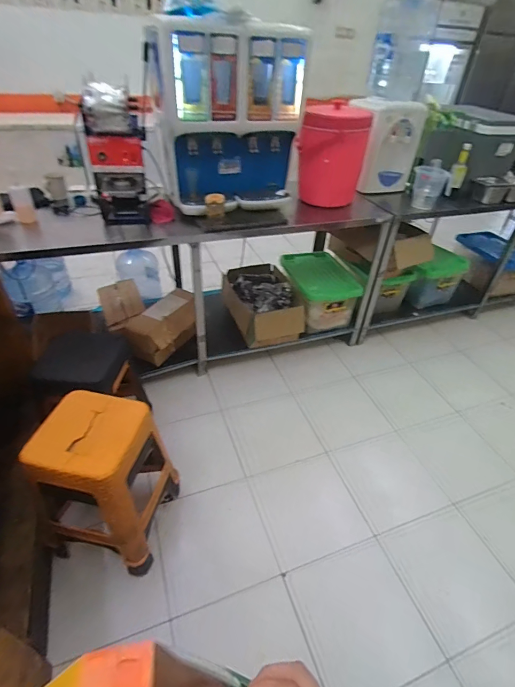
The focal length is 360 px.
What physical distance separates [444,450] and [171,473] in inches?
49.46

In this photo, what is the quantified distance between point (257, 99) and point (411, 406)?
1.730 metres

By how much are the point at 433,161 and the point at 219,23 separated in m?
1.462

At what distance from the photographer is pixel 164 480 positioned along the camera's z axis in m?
1.357

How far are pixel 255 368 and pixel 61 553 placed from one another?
125.5cm

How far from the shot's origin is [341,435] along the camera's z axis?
6.208ft

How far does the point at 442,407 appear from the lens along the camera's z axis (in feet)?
6.688

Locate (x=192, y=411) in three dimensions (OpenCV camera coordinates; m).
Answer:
(-0.339, 0.355, 1.899)

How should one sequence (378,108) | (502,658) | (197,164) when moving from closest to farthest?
(502,658)
(197,164)
(378,108)

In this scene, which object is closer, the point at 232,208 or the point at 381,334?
the point at 232,208

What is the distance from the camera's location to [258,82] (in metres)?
1.503

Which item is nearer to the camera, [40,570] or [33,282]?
[40,570]

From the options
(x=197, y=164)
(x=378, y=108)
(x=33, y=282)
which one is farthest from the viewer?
(x=33, y=282)

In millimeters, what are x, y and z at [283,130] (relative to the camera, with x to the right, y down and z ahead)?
(118, -972, 1657)

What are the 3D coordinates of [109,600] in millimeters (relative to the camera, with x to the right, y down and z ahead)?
(-533, 928, 1313)

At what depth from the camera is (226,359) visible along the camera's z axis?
2130mm

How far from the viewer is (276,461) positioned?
69.04 inches

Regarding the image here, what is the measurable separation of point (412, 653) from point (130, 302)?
6.616 feet

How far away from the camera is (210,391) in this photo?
203.3 centimetres

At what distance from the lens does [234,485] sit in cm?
163.9

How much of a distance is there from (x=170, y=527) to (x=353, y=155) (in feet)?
6.395

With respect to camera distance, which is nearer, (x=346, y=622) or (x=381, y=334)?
(x=346, y=622)

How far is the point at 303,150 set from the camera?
72.08 inches
